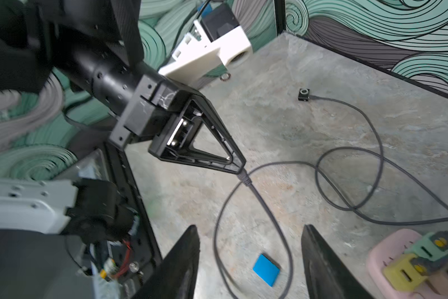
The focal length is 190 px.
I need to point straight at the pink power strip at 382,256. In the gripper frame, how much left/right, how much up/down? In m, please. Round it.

0.21m right; 0.21m down

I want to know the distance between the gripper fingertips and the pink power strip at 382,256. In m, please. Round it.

Approximately 0.32m

